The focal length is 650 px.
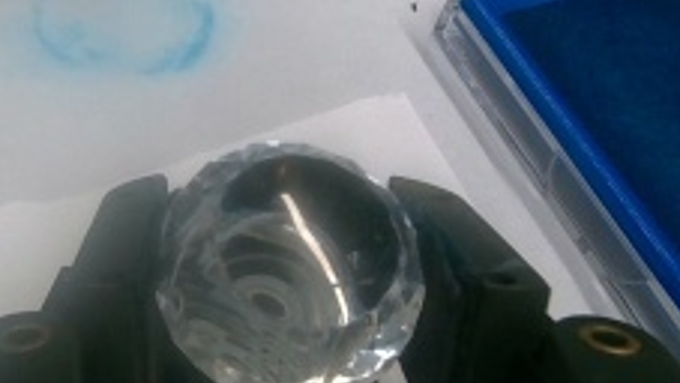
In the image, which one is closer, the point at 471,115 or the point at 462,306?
the point at 462,306

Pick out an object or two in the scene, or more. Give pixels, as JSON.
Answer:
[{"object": "clear faceted knob", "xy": [289, 267]}]

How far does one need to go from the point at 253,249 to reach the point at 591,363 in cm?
4.1

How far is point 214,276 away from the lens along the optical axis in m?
0.085

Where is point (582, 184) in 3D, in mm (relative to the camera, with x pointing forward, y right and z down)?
(164, 55, -1)

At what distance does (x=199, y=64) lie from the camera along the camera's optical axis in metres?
0.169

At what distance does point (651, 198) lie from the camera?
0.164 metres

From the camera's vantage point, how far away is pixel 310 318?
0.276ft

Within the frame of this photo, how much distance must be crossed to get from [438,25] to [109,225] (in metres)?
0.130

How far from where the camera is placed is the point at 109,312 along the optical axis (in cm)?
7.3

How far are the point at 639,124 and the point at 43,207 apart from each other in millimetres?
145

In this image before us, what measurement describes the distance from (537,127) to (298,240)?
99 millimetres

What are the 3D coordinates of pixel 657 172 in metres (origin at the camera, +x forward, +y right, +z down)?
(0.168, 0.073, -0.004)

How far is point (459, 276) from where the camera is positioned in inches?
3.27

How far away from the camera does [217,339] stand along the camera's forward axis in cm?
8.2

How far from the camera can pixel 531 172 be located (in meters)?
0.174

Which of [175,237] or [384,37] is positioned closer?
[175,237]
